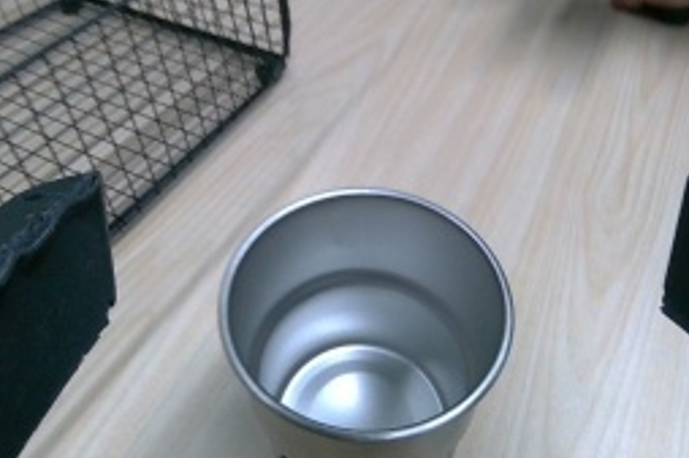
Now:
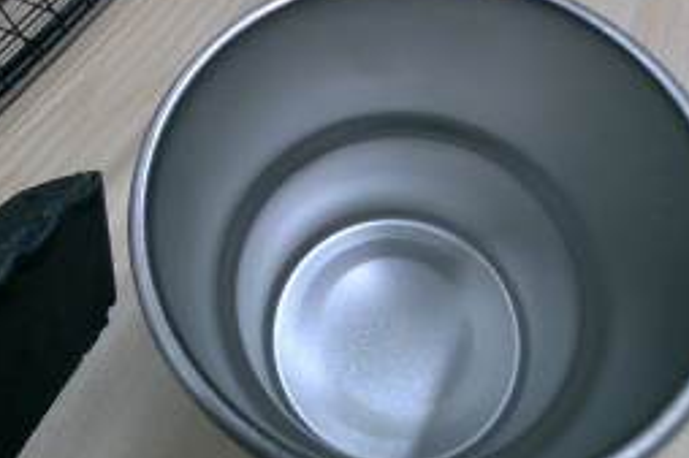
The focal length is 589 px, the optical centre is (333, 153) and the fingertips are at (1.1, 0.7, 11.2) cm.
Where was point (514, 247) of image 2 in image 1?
[430, 353]
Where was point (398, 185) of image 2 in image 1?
[362, 320]
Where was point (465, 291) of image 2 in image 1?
[407, 392]
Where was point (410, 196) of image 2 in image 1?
[370, 328]
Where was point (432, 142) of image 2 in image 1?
[381, 288]
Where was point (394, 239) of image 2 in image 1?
[362, 360]
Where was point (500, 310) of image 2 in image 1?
[430, 401]
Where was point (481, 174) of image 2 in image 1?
[409, 305]
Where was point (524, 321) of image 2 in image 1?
[445, 404]
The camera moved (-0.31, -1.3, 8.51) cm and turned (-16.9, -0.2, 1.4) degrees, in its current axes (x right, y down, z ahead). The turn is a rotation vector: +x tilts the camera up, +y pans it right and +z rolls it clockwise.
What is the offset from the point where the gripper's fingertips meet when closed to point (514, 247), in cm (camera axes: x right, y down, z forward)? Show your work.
In image 1: (430, 353)
Lens distortion: small
Without the rotation = (430, 353) rotated by (16.9, 0.2, -1.4) degrees = (430, 170)
Parallax in x = 430 − 514 = -84 px
Pixels from centre = 430 − 333 = 97 px
Depth = (focal length × move right − pixels from centre × move ahead) ÷ parallax = (589 × (-0.31) − 97 × 8.51) ÷ (-84) = (-182.59 − 825.47) ÷ (-84) = -1008.06 ÷ (-84) = 12.0 cm
Right of the camera = (x − centre x) × depth ÷ focal length = (514 − 333) × 12.0 ÷ 589 = 3.7 cm
Down from the camera = (y − centre y) × depth ÷ focal length = (247 − 153) × 12.0 ÷ 589 = 1.9 cm
From the fingertips = (right, down, depth) − fingertips = (3.7, 1.9, 12.0) − (1.1, 0.7, 11.2) = (2.6, 1.2, 0.8) cm
If I closed now, would that point be between the fingertips? maybe
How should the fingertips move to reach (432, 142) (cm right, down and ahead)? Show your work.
In image 1: (381, 288)
Lens distortion: small
Without the rotation = (381, 288) rotated by (16.9, 0.2, -1.4) degrees = (383, 111)
Parallax in x = 383 − 432 = -49 px
Pixels from centre = 383 − 333 = 50 px
Depth = (focal length × move right − pixels from centre × move ahead) ÷ parallax = (589 × (-0.31) − 50 × 8.51) ÷ (-49) = (-182.59 − 425.5) ÷ (-49) = -608.09 ÷ (-49) = 12.4 cm
Right of the camera = (x − centre x) × depth ÷ focal length = (432 − 333) × 12.4 ÷ 589 = 2.1 cm
Down from the camera = (y − centre y) × depth ÷ focal length = (142 − 153) × 12.4 ÷ 589 = -0.2 cm
From the fingertips = (right, down, depth) − fingertips = (2.1, -0.2, 12.4) − (1.1, 0.7, 11.2) = (1.0, -0.9, 1.2) cm
If I closed now, would that point be between the fingertips? maybe
